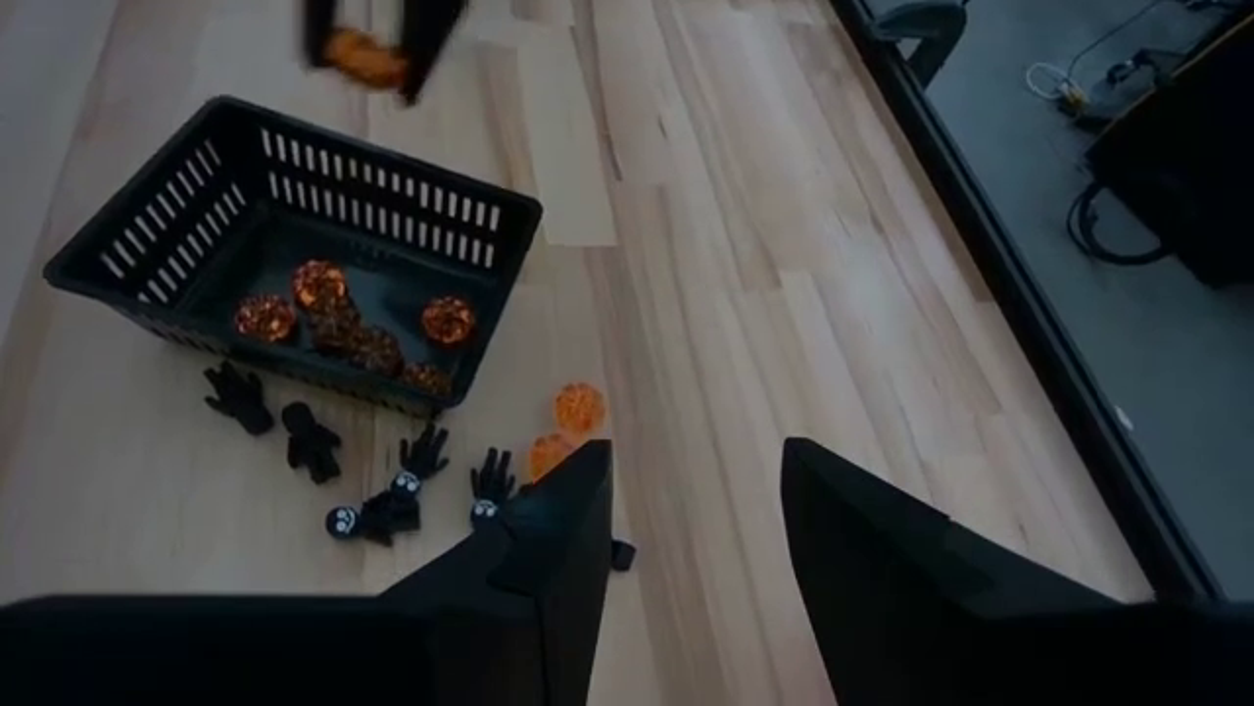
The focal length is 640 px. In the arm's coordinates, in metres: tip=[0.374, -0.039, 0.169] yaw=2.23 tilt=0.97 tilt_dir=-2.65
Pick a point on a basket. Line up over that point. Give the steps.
Basket: at (263, 195)
Going straight down, the gripper lands at: (556, 644)
Error right in the picture ≈ -0.160 m
Error up in the picture ≈ 0.194 m
Picture right, in the arm's axes = (cos(yaw), sin(yaw)) = (cos(2.23), sin(2.23)) = (-0.612, 0.790)
Picture up, in the arm's axes = (-sin(yaw), cos(yaw)) = (-0.790, -0.612)
Move = error right × picture right + error up × picture up = -0.160 × (-0.612, 0.790) + 0.194 × (-0.790, -0.612) = (-0.055, -0.245) m
Goal = tip + move = (0.374, -0.039) + (-0.055, -0.245) = (0.319, -0.284) m
Distance to move = √((-0.055)² + (-0.245)²) = 0.251 m
Lined up before the move (within 0.02 m)? 0.251 ≥ 0.02, so no
